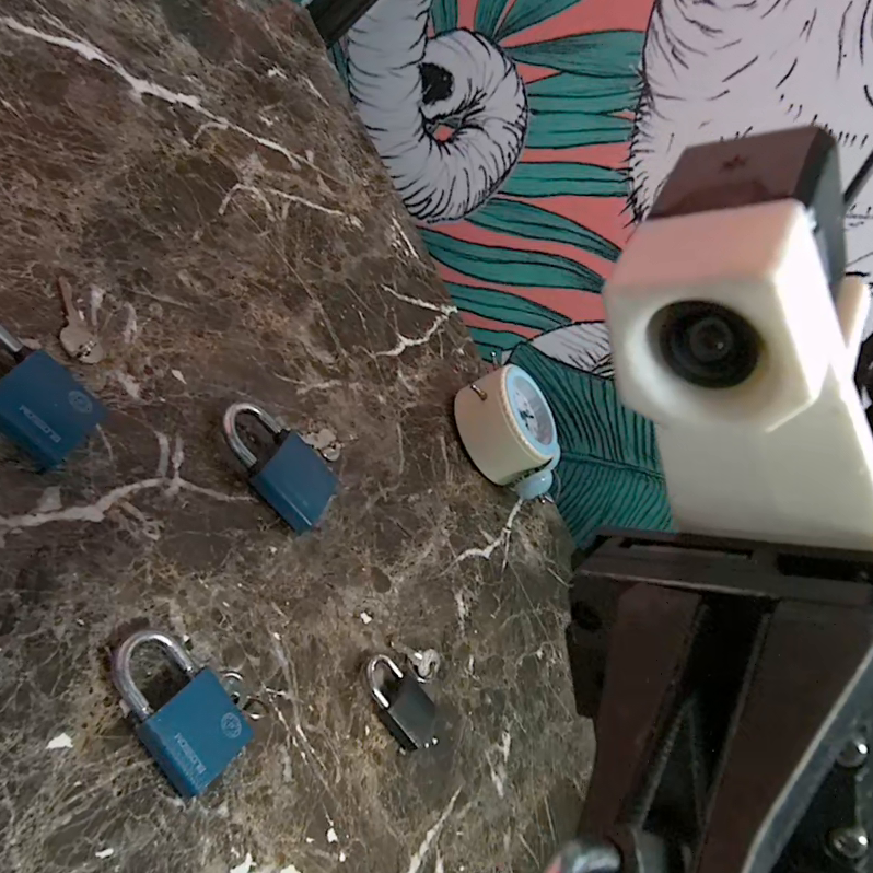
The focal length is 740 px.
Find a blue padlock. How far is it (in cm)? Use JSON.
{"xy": [290, 477], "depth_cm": 40.0}
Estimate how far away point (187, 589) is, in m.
0.34
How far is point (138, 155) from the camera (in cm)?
42.2
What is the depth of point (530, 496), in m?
0.61
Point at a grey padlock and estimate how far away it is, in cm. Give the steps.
Pixel: (407, 709)
Endpoints: (373, 657), (431, 745)
Size in pixels = sqrt((431 - 373)^2 + (745 - 657)^2) = 105 px
Actual size ≈ 5.8 cm
Depth = focal length * actual size / size in pixels = 740 * 5.8 / 105 = 40.9 cm
